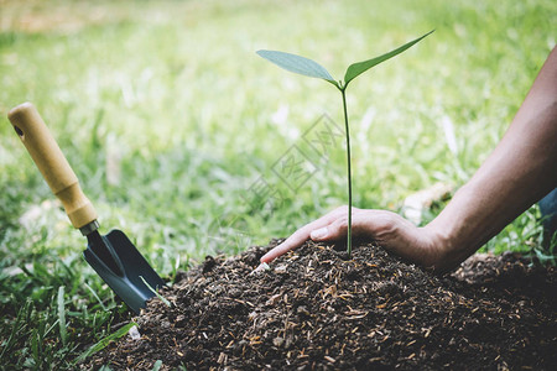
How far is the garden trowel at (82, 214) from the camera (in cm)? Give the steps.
Edges: (8, 113), (147, 301)
Physical size ≈ 24.0 cm
Apparent size = √((147 − 8)² + (301 − 113)²) = 234 px
Focal length ≈ 840 px
Depth = focal length × physical size / apparent size = 840 × 24.0 / 234 = 86.2 cm
